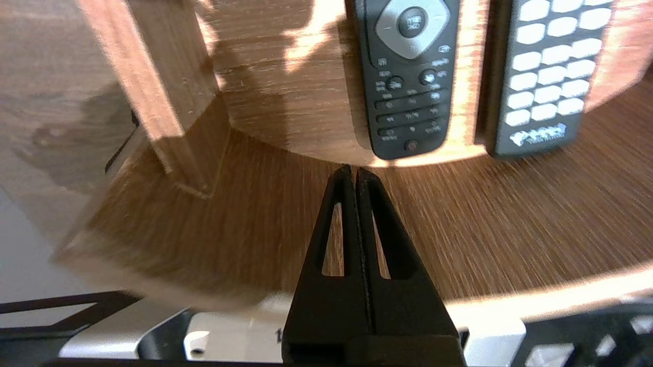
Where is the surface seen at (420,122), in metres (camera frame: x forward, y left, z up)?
(0.181, -0.051, 0.036)

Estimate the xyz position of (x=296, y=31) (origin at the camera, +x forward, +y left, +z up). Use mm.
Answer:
(162, 15, 77)

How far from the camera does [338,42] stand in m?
0.166

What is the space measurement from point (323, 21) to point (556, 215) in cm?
15.1

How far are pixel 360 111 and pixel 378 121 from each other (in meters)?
0.016

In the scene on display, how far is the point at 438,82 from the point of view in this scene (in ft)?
0.552

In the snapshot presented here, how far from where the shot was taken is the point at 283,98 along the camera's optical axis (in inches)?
7.12

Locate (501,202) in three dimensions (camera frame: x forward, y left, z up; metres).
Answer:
(0.179, -0.094, -0.008)

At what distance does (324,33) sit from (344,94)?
0.033m

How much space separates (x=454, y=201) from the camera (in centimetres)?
18.5

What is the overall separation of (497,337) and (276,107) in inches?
10.08

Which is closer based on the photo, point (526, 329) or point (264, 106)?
point (264, 106)

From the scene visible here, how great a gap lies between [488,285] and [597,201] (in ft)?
0.240

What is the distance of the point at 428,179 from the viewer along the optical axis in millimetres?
199

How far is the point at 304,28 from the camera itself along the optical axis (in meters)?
0.161

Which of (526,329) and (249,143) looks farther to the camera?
(526,329)

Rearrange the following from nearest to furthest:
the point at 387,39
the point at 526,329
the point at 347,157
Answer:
1. the point at 387,39
2. the point at 347,157
3. the point at 526,329

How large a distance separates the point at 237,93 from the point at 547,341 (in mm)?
325

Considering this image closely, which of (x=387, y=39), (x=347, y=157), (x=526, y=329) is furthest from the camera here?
(x=526, y=329)

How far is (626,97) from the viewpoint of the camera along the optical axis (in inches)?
7.56

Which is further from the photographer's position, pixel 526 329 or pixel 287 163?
pixel 526 329

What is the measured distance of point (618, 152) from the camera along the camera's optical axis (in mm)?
175

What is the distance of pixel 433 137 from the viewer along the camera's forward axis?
0.187m
